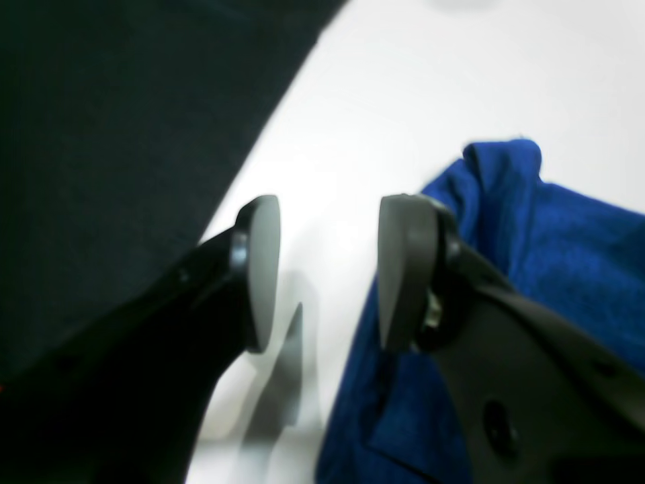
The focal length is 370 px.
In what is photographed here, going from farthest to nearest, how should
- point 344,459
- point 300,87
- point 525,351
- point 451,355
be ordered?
point 300,87
point 344,459
point 451,355
point 525,351

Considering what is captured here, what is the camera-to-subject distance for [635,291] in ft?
0.53

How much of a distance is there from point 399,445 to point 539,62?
22.8cm

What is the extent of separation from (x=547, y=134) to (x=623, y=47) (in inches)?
3.86

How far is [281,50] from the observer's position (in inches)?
8.22

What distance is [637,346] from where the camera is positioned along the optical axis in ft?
0.51

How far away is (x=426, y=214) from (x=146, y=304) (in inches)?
2.57

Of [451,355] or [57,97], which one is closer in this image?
[451,355]

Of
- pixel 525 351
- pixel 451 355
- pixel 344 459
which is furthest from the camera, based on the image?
pixel 344 459

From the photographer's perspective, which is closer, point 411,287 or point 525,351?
point 525,351

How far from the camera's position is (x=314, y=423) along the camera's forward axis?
0.477 ft

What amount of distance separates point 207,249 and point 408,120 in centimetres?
14.6

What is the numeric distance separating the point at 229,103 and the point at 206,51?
38mm

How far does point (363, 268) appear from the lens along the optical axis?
0.548 feet

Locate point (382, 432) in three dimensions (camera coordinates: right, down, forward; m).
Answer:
(0.024, 0.075, 0.141)

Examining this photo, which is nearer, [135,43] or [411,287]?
[411,287]

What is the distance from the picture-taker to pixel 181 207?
0.568 feet

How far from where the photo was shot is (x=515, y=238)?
14.7 centimetres

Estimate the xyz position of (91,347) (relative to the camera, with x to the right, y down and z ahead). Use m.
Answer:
(-0.038, 0.017, 0.062)

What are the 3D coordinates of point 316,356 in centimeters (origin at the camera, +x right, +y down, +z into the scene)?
(-0.2, 4.8, 15.4)

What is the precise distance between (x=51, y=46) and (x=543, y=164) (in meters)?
0.27

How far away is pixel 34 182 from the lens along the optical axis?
17.4 cm

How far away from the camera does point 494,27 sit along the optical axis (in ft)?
0.74
